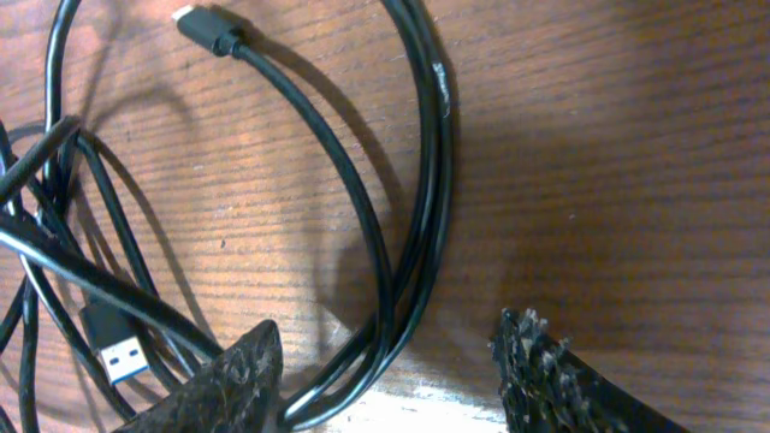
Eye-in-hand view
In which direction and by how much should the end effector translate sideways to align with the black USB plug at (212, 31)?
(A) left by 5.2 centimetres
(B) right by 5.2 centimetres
(A)
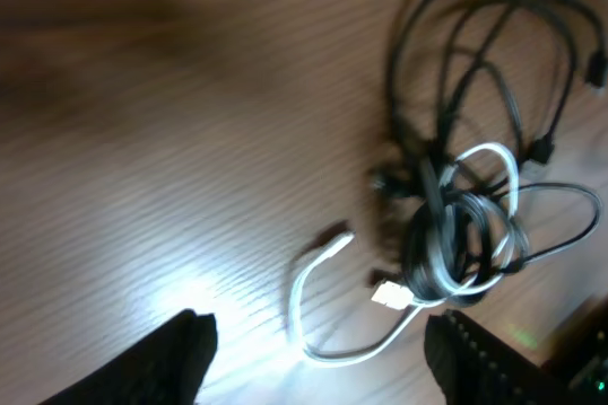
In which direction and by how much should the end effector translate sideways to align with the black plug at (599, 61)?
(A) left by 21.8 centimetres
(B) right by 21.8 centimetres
(B)
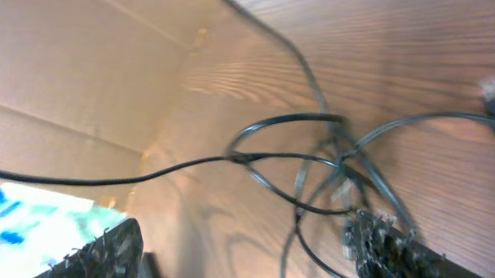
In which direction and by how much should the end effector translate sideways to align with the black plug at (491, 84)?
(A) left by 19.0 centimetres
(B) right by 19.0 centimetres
(B)
